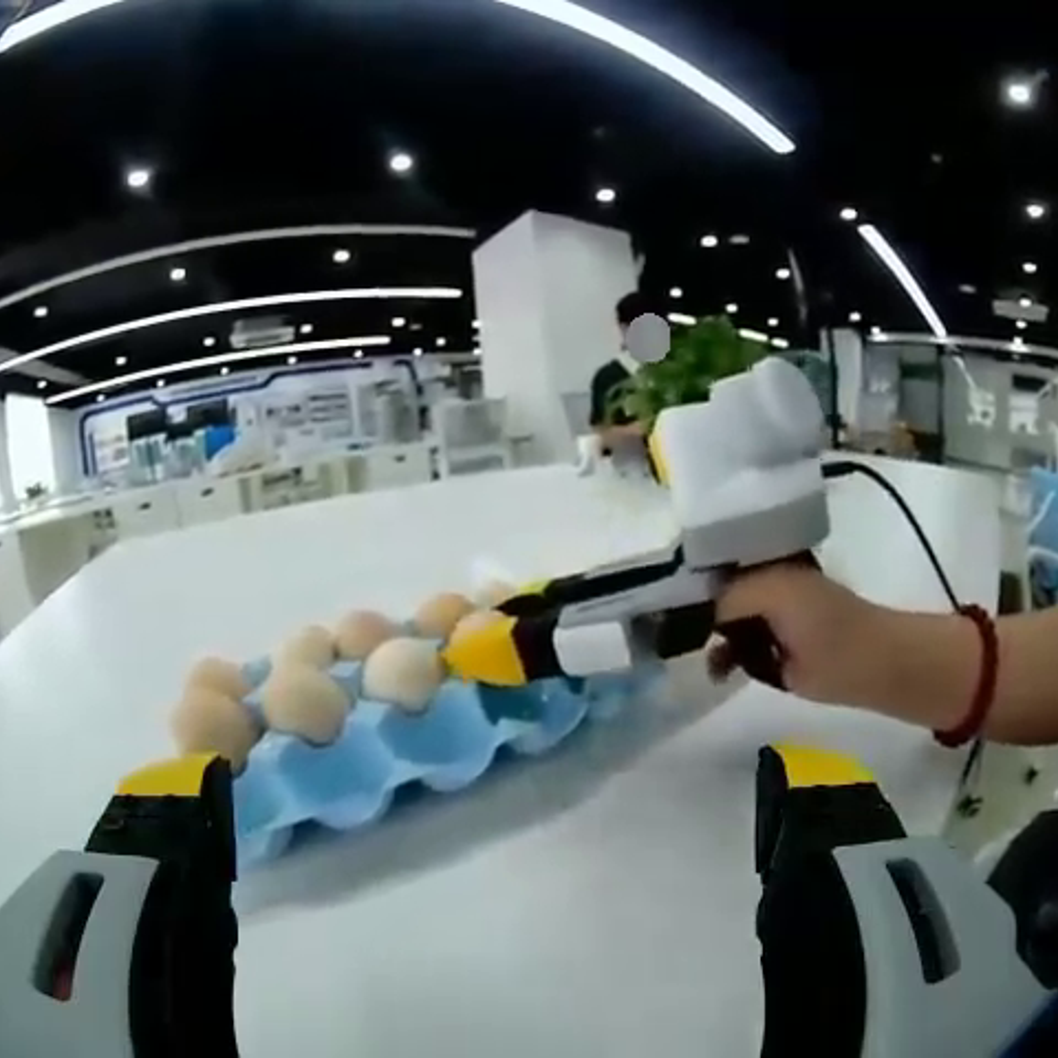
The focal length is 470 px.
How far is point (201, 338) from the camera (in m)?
4.822
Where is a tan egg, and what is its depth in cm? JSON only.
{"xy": [406, 671], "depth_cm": 21.5}
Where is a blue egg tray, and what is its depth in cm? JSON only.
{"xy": [294, 783], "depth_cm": 16.2}
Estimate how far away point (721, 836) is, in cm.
14.3
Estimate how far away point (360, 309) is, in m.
5.225
